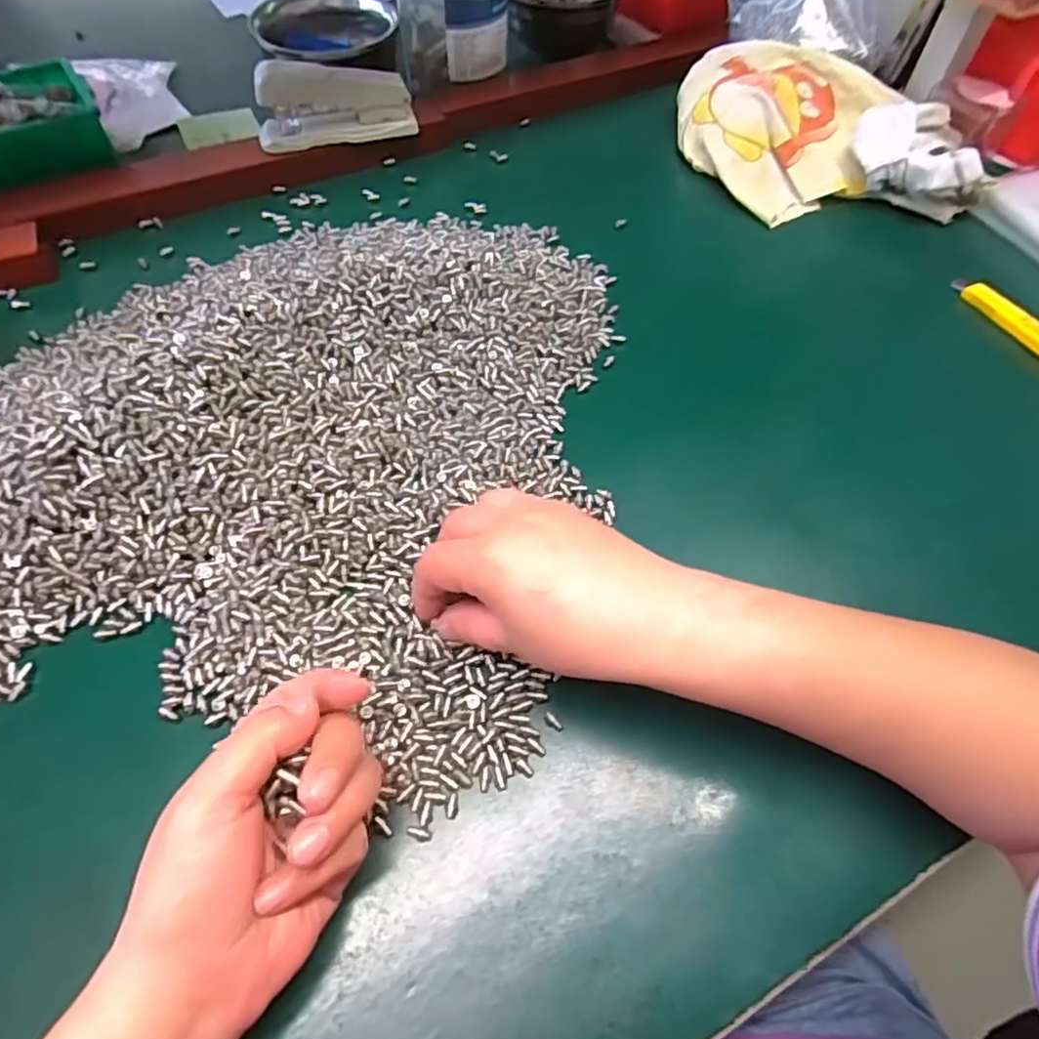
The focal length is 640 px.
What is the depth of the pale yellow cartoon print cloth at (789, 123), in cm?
56.0
